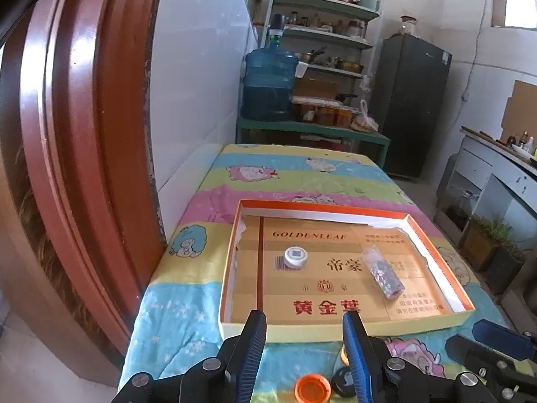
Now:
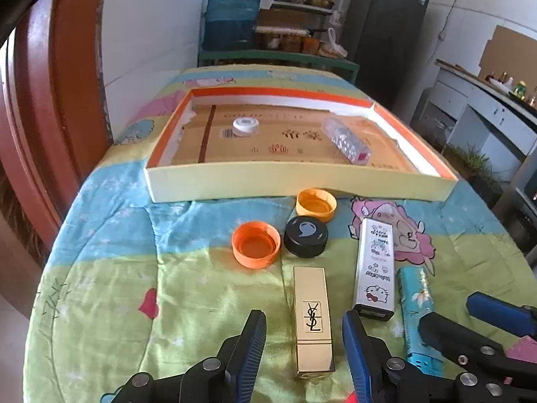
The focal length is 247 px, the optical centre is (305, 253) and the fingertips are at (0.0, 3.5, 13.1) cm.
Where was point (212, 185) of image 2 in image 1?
[276, 337]
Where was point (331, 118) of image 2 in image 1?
[370, 242]
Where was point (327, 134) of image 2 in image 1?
[366, 263]
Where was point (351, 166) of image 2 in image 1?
[387, 318]
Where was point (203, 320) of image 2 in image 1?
out of view
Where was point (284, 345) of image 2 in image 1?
out of view
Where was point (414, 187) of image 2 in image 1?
[437, 323]
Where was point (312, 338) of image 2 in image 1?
out of view
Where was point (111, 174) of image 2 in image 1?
[175, 296]
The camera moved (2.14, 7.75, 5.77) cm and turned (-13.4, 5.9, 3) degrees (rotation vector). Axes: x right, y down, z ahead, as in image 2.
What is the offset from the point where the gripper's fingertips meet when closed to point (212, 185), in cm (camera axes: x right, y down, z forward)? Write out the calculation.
Match in image 1: (276, 337)
Lens distortion: too large to triangulate
Estimated depth ≈ 16.9 cm
Right of the camera ≈ -6.9 cm
Down from the camera ≈ -5.0 cm
From the fingertips = (right, down, depth) − fingertips = (-6.9, -5.0, 16.9) − (0.0, 3.5, 13.1) = (-6.9, -8.5, 3.8) cm
If I closed now, would that point be between the fingertips? no
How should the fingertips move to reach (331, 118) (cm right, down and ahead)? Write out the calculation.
Match in image 1: (370, 242)
Lens distortion: too large to triangulate
Estimated depth ≈ 27.4 cm
Right of the camera ≈ 3.2 cm
Down from the camera ≈ -16.8 cm
From the fingertips = (right, down, depth) − fingertips = (3.2, -16.8, 27.4) − (0.0, 3.5, 13.1) = (3.2, -20.3, 14.3) cm
If I closed now, would that point be between the fingertips? no
